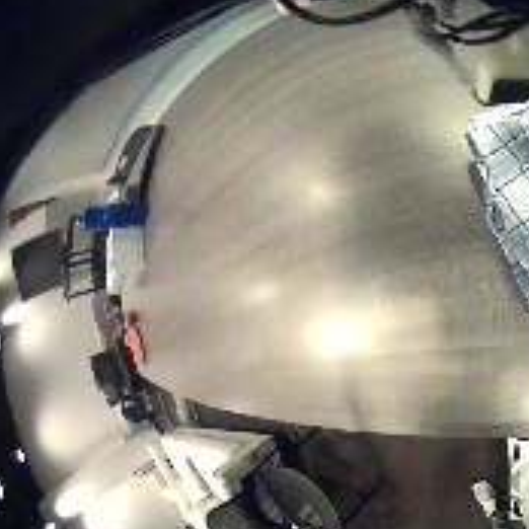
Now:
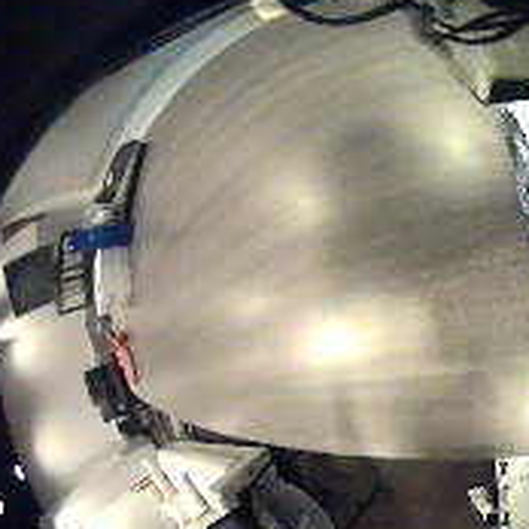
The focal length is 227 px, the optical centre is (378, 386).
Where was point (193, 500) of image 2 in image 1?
[195, 485]
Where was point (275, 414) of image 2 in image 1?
[281, 394]
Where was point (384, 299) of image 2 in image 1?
[393, 279]
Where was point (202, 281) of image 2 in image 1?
[214, 263]
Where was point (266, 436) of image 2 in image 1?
[273, 412]
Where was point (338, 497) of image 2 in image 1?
[341, 488]
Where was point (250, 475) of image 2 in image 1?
[254, 462]
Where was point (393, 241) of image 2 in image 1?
[403, 224]
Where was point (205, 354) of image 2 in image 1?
[214, 334]
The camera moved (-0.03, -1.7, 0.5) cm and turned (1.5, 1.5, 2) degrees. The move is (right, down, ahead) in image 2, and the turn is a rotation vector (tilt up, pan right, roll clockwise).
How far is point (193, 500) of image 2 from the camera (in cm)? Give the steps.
In image 1: (195, 485)
Lens distortion: too large to triangulate
Estimated depth ≈ 149.2 cm
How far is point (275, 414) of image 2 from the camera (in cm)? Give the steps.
In image 1: (281, 394)
Lens distortion: too large to triangulate
Estimated depth ≈ 32.3 cm
